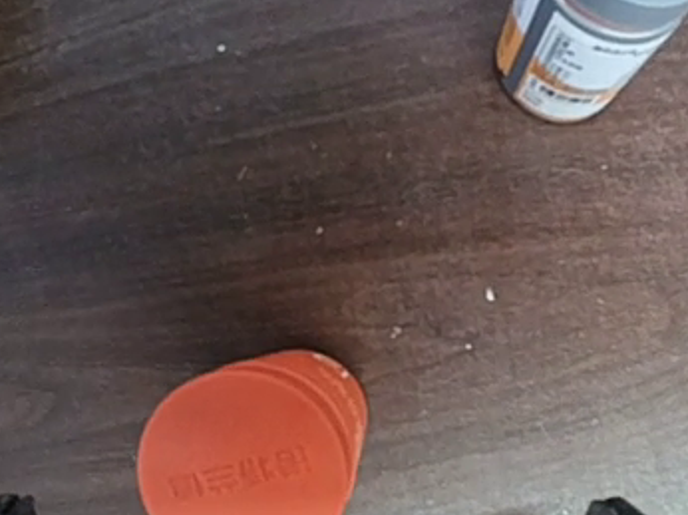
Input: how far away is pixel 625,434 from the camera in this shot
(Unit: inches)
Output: The camera is 9.8 in from pixel 625,434.
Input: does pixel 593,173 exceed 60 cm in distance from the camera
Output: no
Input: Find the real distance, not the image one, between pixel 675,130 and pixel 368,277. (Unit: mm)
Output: 145 mm
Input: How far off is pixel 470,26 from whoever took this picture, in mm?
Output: 269 mm, roughly.
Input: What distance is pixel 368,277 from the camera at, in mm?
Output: That's 262 mm.
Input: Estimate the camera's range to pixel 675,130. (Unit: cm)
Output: It's about 25.9 cm away.
